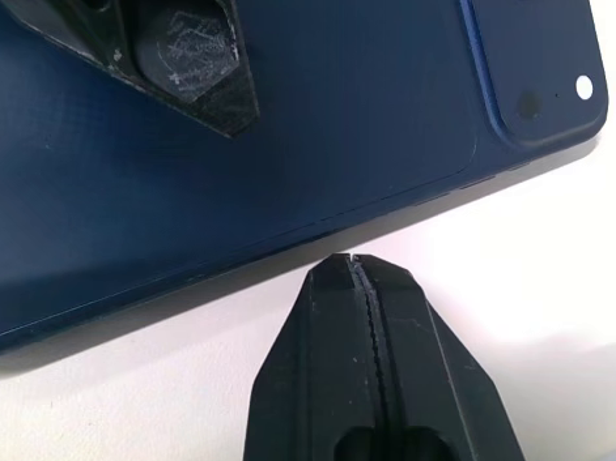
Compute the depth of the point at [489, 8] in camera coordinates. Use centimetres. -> ~14.2 centimeters.
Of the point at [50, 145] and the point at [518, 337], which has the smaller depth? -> The point at [50, 145].
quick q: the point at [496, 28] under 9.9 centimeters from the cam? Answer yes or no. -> No.
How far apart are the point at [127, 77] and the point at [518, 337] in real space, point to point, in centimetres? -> ~12.8 centimeters.
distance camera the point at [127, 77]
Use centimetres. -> ~7.4 centimeters.
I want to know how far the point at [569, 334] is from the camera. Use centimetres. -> ~15.6 centimeters.
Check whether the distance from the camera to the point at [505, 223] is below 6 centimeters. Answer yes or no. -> No.
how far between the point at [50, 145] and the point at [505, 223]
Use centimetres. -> ~12.0 centimeters.
